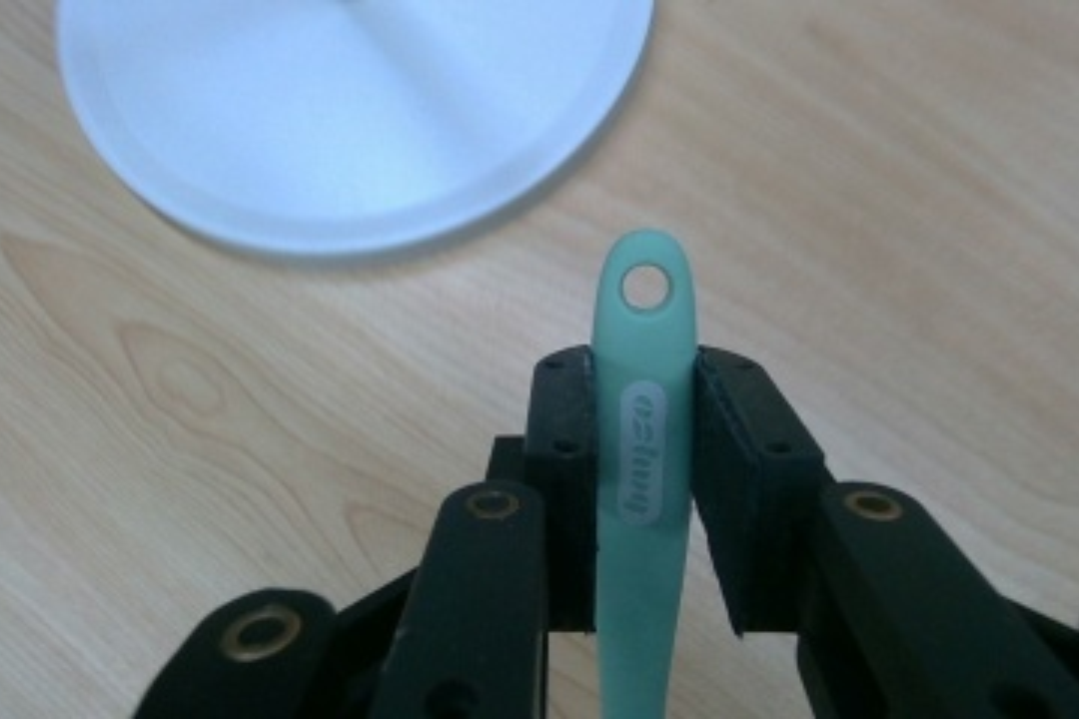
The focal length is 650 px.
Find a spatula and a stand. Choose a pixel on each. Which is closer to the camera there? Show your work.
Spatula: pixel (642, 435), depth ≈ 9.8 cm
Stand: pixel (349, 103), depth ≈ 21.7 cm
Depths: 9.8 < 21.7
Closer: spatula
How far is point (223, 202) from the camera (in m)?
0.210
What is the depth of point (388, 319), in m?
0.208
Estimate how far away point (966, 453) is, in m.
0.192
